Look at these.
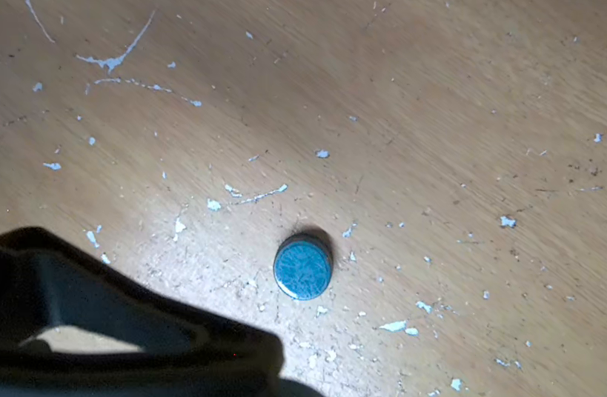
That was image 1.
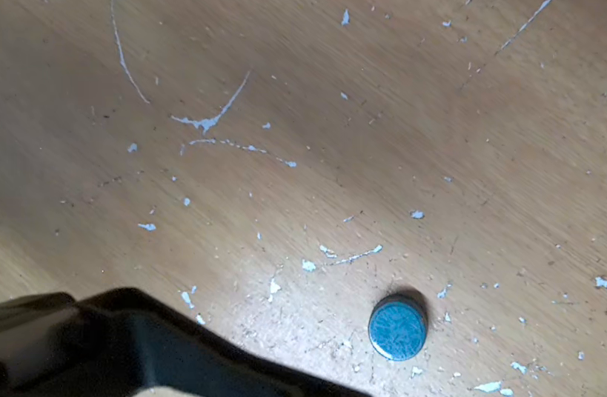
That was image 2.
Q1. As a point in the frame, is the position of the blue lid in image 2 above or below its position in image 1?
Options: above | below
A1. below

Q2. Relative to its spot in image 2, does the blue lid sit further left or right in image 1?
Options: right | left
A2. left

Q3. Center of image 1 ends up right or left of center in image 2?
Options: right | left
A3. right

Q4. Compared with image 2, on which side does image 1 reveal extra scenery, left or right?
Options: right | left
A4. right

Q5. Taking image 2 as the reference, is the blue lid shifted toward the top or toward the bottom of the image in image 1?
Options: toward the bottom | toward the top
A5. toward the top

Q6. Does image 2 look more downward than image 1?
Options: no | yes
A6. no

